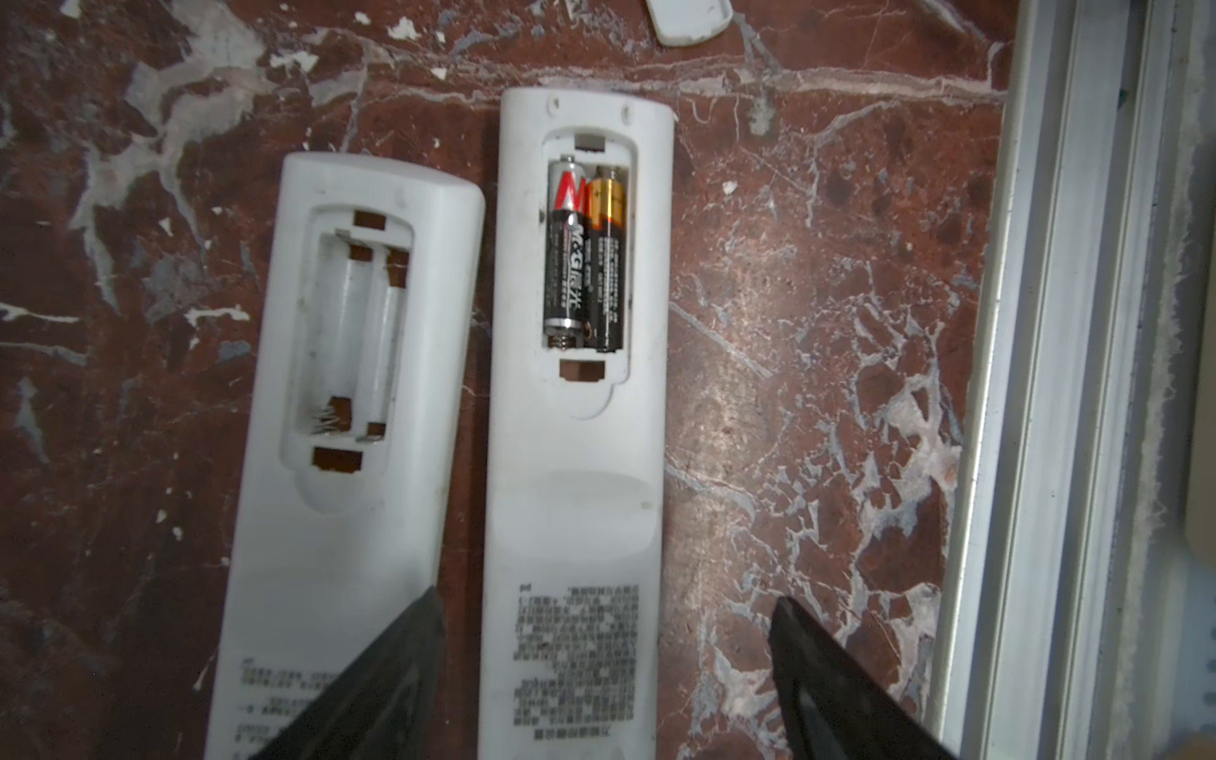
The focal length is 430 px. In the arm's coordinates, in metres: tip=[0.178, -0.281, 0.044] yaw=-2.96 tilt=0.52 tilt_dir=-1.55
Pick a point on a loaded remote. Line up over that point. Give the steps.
Loaded remote: pixel (578, 526)
Where the gripper would land: (595, 587)
Error right in the image ~ -0.004 m
Error up in the image ~ 0.015 m
Image right, in the arm's axes = (cos(yaw), sin(yaw)) = (cos(-2.96), sin(-2.96)) = (-0.984, -0.181)
Image up, in the arm's axes = (-sin(yaw), cos(yaw)) = (0.181, -0.984)
Move = error right * image right + error up * image up = -0.004 * (-0.984, -0.181) + 0.015 * (0.181, -0.984) = (0.007, -0.014) m
New position = tip + move = (0.178, -0.281) + (0.007, -0.014) = (0.185, -0.295) m
Distance to move = sqrt(0.007**2 + (-0.014)**2) = 0.016 m
Already lined up (within 0.02 m)? 0.016 < 0.02, so yes
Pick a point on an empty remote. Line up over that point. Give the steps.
Empty remote: pixel (342, 539)
Where the gripper would land: (595, 587)
Error right in the image ~ -0.062 m
Error up in the image ~ 0.015 m
Image right, in the arm's axes = (cos(yaw), sin(yaw)) = (cos(-2.96), sin(-2.96)) = (-0.984, -0.181)
Image up, in the arm's axes = (-sin(yaw), cos(yaw)) = (0.181, -0.984)
Move = error right * image right + error up * image up = -0.062 * (-0.984, -0.181) + 0.015 * (0.181, -0.984) = (0.064, -0.004) m
New position = tip + move = (0.178, -0.281) + (0.064, -0.004) = (0.242, -0.285) m
Distance to move = sqrt(0.064**2 + (-0.004)**2) = 0.064 m
Already lined up (within 0.02 m)? 0.064 >= 0.02, so no
